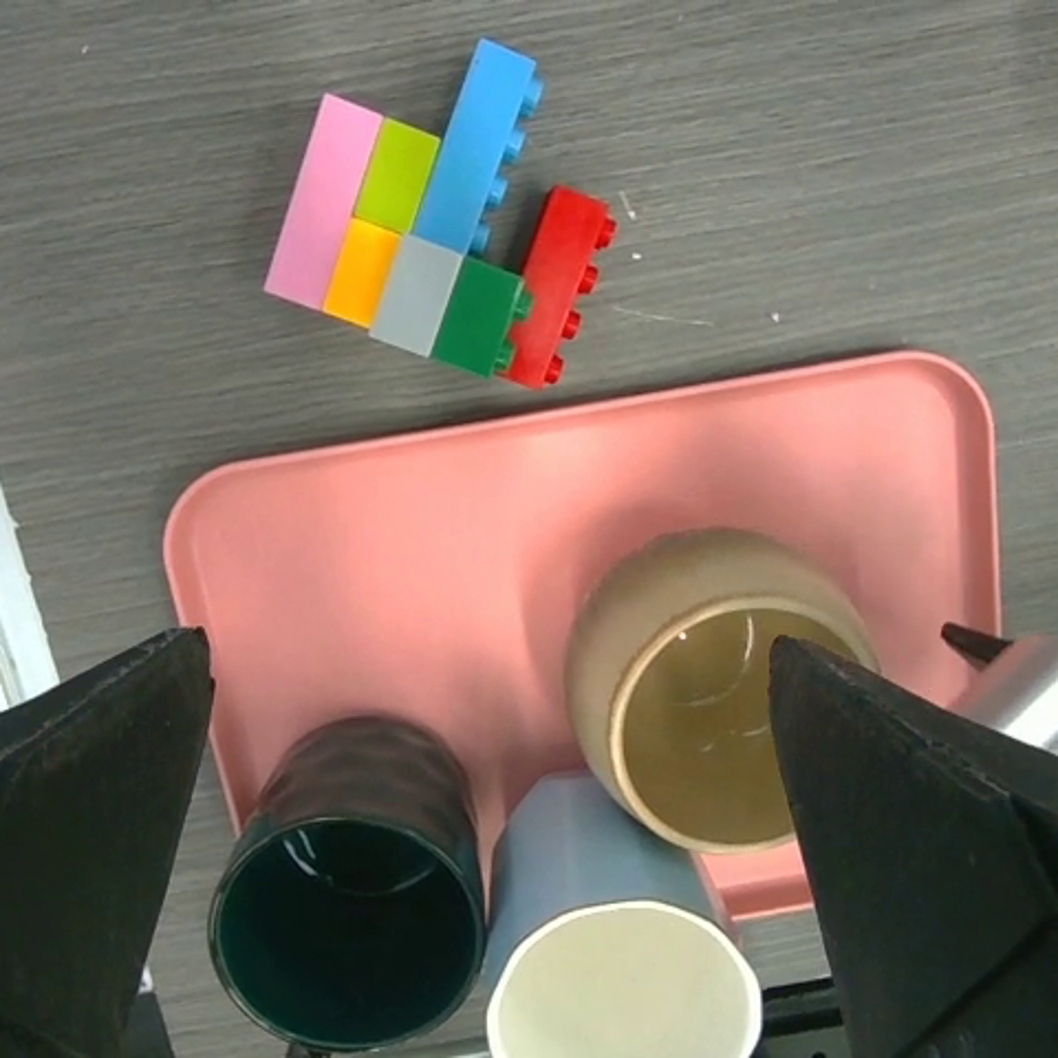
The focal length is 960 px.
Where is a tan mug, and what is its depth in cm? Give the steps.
Location: (686, 616)
Opposite edges: (638, 819), (776, 543)
Apparent span = sqrt((776 - 638)^2 + (819 - 543)^2) = 309 px
Physical span ≈ 9.6 cm
Depth = focal length * physical span / apparent span = 960 * 9.6 / 309 = 29.8 cm
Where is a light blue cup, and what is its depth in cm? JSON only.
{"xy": [616, 968], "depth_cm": 28.0}
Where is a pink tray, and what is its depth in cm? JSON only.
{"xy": [389, 563], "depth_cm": 36.2}
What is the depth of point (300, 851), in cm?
38.3
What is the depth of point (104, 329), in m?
0.34
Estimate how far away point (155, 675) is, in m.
0.13
